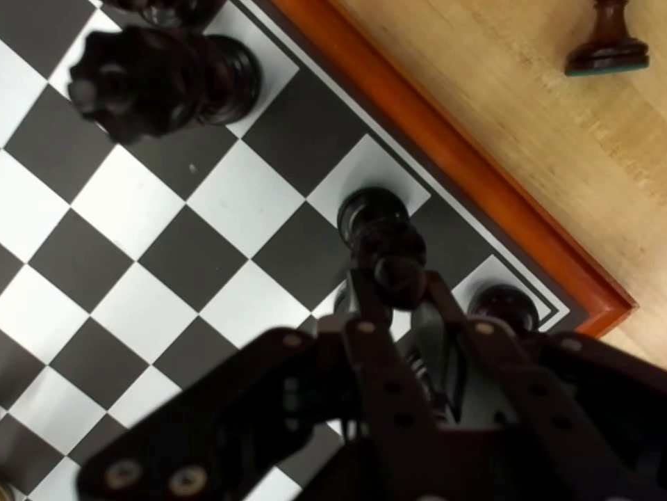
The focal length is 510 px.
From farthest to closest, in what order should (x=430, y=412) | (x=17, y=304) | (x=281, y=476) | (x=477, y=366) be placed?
(x=281, y=476) → (x=17, y=304) → (x=477, y=366) → (x=430, y=412)

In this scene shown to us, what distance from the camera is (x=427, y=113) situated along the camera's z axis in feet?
0.737

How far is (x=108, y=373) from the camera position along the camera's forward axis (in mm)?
260

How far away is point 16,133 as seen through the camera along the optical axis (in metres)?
0.225

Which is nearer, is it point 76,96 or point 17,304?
point 76,96

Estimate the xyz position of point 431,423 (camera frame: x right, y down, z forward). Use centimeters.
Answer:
(1.7, 2.9, 8.8)

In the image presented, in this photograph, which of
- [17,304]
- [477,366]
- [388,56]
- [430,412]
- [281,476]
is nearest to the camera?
[430,412]

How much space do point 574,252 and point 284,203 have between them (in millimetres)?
137

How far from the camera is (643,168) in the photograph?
0.246m

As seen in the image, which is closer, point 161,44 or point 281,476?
point 161,44

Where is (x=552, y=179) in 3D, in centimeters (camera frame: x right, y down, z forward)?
(10.4, -3.4, 24.8)

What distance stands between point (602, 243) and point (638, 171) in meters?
0.037

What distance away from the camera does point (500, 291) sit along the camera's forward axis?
240mm

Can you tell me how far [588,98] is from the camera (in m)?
0.237

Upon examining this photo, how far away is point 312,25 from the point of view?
21.2 centimetres

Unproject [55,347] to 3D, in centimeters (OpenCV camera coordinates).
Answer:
(-14.4, 5.0, 25.6)

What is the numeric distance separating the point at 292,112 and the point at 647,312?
0.204 metres

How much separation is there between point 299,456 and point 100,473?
0.692 ft

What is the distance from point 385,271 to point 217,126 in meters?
0.109

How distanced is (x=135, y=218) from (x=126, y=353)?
72 mm

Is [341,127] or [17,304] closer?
[341,127]

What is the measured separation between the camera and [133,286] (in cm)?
24.6

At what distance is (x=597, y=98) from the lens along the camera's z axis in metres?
0.237
